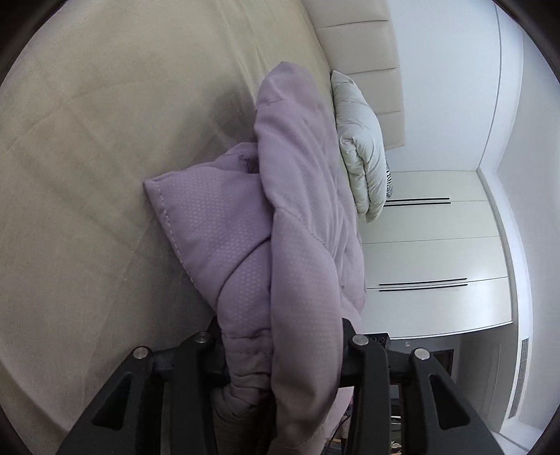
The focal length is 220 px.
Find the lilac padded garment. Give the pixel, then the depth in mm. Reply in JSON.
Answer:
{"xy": [298, 209], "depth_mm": 89}

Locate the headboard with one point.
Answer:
(364, 52)

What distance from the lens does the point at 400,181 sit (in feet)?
7.171

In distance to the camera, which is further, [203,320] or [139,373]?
[203,320]

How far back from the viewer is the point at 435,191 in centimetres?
195.4

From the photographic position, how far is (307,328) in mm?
66

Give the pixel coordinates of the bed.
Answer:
(87, 157)

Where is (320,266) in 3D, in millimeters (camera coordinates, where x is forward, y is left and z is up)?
(77, -14, -9)

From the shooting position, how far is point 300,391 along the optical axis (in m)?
0.061

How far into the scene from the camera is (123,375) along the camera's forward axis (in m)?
0.046

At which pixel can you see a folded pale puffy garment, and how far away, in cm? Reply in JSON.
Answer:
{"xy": [360, 139], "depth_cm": 97.4}

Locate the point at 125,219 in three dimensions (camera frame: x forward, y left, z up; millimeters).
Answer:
(69, 62, 9)

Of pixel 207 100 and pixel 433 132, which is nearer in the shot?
pixel 207 100

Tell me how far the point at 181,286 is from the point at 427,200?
2578mm

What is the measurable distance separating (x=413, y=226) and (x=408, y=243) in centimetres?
21.1

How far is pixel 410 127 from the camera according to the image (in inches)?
66.64

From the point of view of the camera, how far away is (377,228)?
2.113 meters

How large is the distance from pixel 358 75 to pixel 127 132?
186.3cm

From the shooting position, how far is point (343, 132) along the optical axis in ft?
3.299

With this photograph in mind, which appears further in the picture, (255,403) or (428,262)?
(428,262)

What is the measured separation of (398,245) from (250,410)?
88.72 inches
